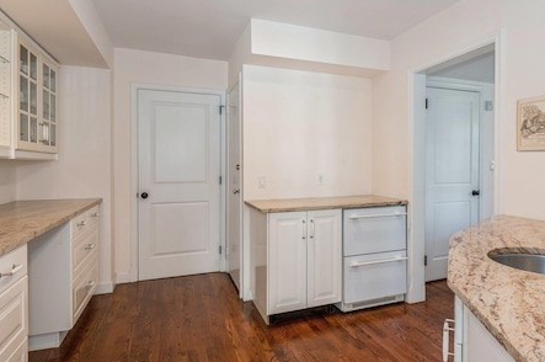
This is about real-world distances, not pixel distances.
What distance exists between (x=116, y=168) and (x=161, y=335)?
183 cm

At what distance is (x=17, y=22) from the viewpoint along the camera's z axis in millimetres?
2347

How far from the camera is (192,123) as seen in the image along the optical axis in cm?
388

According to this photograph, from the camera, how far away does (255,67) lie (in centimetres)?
313

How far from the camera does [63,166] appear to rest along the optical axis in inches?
131

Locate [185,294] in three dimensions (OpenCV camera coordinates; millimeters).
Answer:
(-798, 1069, 3353)

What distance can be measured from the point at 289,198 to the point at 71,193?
77.7 inches

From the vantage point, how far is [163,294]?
11.1 feet

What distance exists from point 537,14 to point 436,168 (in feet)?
6.11

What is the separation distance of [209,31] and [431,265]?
3.17 metres

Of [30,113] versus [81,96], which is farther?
[81,96]

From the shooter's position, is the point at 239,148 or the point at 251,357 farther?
the point at 239,148

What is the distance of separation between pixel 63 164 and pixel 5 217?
1.14 m

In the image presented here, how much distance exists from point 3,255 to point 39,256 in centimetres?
100

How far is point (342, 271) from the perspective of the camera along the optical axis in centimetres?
280

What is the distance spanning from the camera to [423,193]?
295 cm

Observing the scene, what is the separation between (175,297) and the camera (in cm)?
330

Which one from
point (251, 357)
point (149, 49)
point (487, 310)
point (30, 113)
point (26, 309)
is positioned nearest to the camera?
point (487, 310)

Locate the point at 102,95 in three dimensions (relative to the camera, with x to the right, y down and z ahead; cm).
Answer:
(-156, -80, 342)

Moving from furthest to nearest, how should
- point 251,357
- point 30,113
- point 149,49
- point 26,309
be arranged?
1. point 149,49
2. point 30,113
3. point 251,357
4. point 26,309

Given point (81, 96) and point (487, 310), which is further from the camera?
point (81, 96)

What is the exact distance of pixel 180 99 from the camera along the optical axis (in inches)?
151

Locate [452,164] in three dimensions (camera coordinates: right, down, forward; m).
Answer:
(1.94, -0.18, 3.50)
